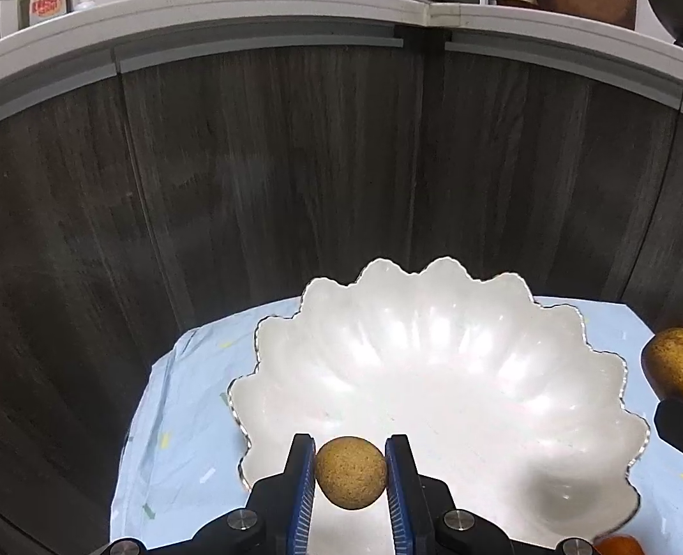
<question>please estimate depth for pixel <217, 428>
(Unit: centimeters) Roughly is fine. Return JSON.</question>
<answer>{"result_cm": 27}</answer>
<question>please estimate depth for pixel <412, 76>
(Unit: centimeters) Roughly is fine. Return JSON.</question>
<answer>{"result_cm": 55}</answer>
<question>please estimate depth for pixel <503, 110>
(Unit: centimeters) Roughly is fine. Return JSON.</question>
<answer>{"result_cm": 48}</answer>
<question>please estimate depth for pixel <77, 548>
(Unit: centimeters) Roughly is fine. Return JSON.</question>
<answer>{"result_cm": 43}</answer>
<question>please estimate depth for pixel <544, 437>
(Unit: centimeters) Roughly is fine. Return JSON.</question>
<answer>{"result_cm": 26}</answer>
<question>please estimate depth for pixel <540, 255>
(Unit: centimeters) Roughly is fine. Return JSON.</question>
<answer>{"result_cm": 52}</answer>
